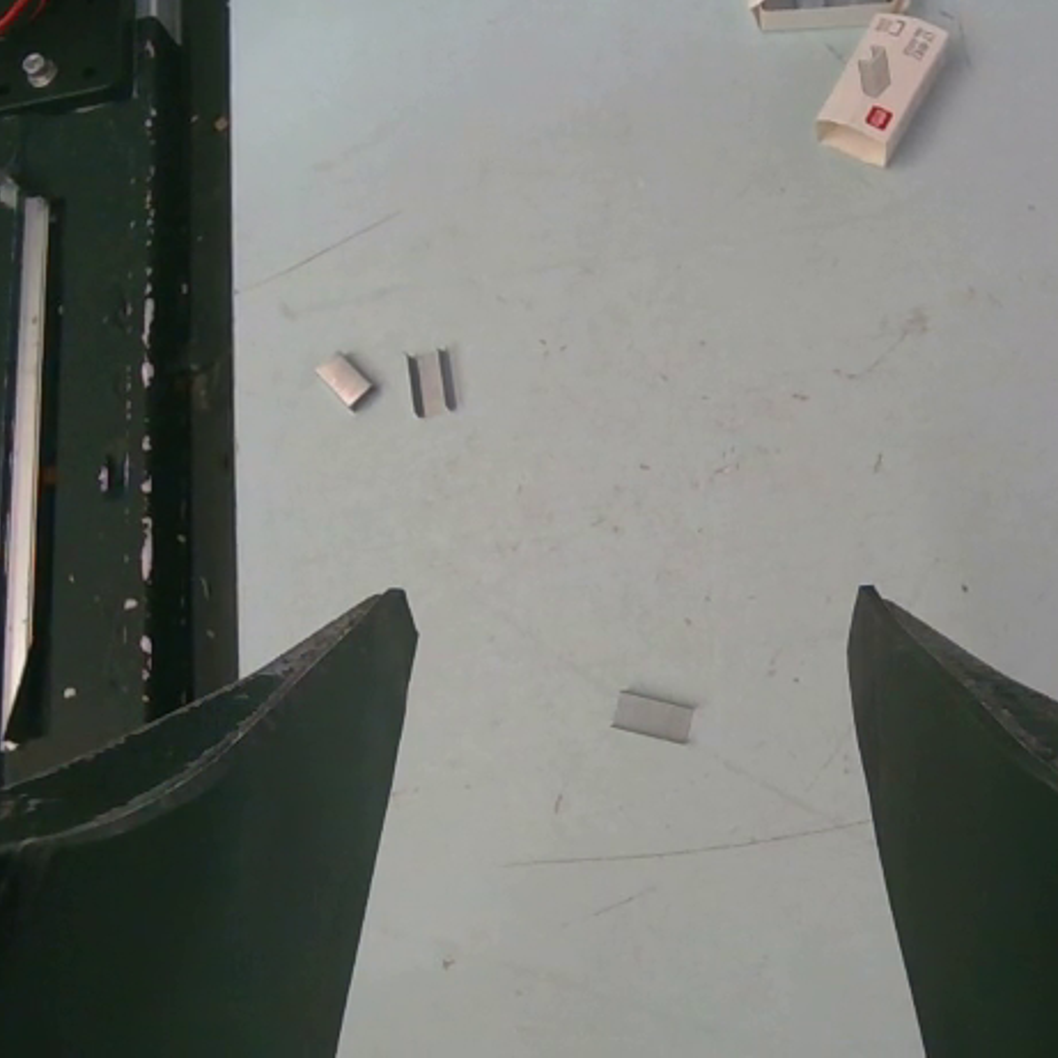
Give your best guess for how wide the box at (x=896, y=60) is. Report lengths in centimeters. Return JSON. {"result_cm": 3.2}
What is the longest dimension of the box at (x=896, y=60), in centimeters? Return JSON. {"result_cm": 5.7}
